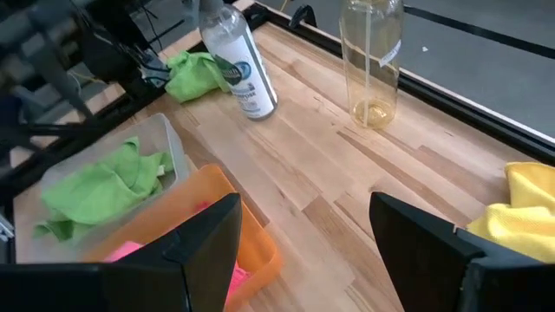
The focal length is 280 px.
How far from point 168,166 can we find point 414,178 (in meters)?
0.421

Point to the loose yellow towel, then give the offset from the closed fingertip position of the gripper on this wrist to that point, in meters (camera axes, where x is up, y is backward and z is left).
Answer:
[525,208], offset (-0.038, -0.199, -0.256)

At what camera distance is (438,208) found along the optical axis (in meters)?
0.375

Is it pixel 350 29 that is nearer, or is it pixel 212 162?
pixel 350 29

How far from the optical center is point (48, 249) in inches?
20.19

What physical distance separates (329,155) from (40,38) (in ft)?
1.248

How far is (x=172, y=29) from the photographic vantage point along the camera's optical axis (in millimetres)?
2795

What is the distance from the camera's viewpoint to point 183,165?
1.663 ft

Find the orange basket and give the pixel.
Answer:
(256, 247)

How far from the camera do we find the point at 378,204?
0.099 metres

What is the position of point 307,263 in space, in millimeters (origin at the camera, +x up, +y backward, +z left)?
(-144, -380, -33)

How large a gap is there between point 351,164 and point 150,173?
34.3 centimetres

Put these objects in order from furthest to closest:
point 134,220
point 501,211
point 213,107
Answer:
point 213,107, point 134,220, point 501,211

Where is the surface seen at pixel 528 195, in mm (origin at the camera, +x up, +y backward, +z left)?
(-44, -325, -285)

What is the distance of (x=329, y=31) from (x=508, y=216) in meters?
2.105

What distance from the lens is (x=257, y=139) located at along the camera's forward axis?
0.527 meters

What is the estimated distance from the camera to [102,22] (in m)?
0.868

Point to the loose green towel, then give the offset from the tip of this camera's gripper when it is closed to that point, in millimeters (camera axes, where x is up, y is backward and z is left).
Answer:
[195,74], offset (198, -500, 200)

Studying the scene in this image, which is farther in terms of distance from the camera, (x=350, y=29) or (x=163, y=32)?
(x=163, y=32)

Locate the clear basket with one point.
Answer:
(169, 142)

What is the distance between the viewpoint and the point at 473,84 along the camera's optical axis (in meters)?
1.540
